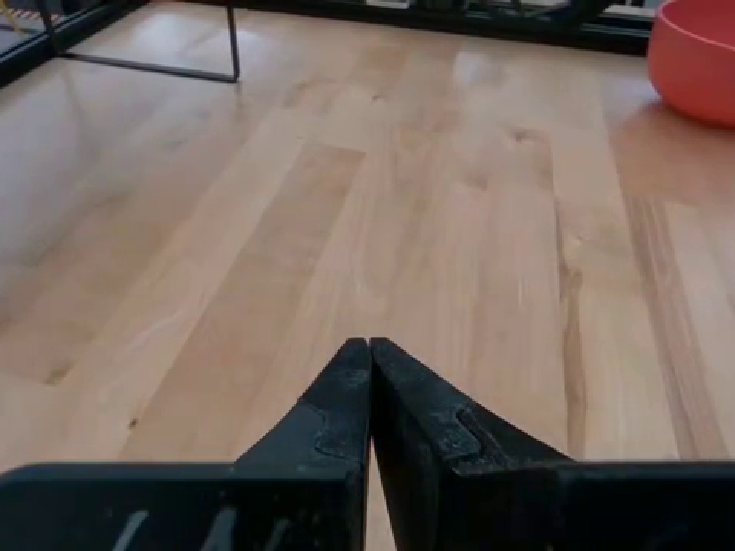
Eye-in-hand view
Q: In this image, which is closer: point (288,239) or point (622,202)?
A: point (288,239)
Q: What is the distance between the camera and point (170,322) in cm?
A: 25.7
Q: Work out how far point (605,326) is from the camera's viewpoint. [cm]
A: 27.9
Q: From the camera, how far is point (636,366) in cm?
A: 26.1
